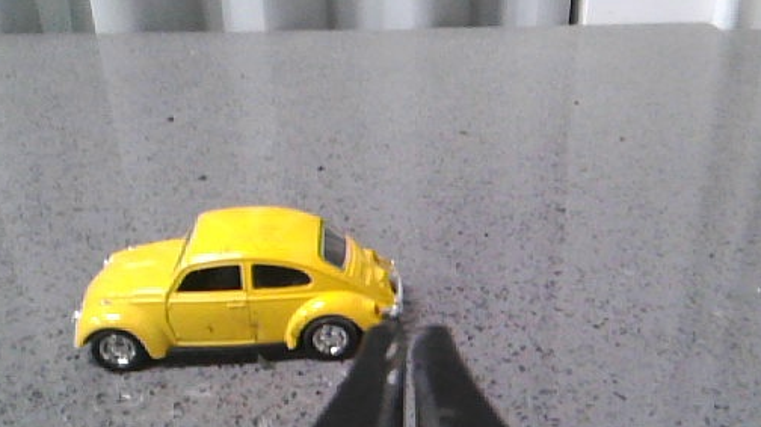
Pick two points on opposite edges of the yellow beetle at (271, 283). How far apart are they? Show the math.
Actual span ≈ 10.6 cm
Edges: (85, 294), (397, 276)
Apparent span = √((397 - 85)² + (294 - 276)²) = 313 px
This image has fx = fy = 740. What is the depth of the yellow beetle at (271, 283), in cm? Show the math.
Distance = focal length · actual span / apparent span = 740 · 10.6 / 313 = 25.1 cm
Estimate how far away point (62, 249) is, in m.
0.316
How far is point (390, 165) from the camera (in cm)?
39.2
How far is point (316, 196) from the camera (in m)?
0.358
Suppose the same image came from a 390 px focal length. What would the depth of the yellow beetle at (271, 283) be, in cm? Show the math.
Distance = focal length · actual span / apparent span = 390 · 10.6 / 313 = 13.2 cm
